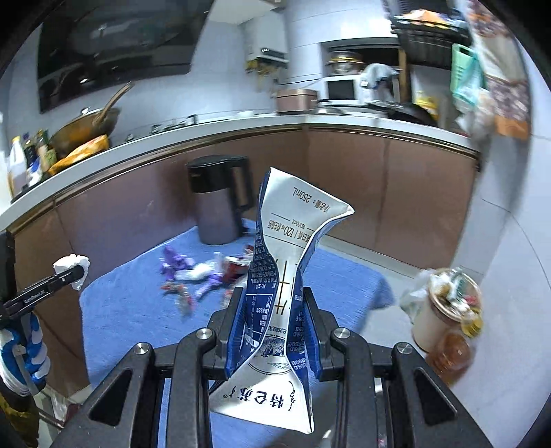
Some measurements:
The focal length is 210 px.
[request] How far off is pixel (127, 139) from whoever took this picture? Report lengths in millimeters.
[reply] 837
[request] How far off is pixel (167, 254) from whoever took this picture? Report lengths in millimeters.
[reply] 456
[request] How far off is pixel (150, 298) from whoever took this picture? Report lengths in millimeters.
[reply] 423
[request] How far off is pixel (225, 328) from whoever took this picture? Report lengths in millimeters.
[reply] 81
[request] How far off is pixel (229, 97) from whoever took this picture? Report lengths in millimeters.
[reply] 1200
